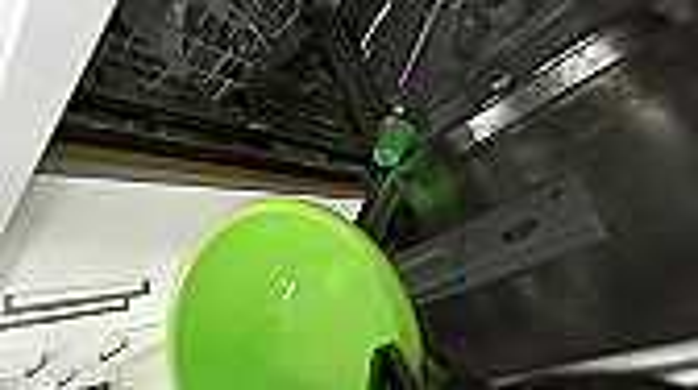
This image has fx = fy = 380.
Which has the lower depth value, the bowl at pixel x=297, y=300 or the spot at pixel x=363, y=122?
The bowl at pixel x=297, y=300
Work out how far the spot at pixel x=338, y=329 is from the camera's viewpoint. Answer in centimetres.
19 centimetres
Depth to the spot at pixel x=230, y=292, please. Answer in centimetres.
19 centimetres
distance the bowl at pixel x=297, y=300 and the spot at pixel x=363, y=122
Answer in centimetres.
67 centimetres
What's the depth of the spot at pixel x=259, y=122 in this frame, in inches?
22 inches
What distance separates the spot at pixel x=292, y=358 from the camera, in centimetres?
19 centimetres
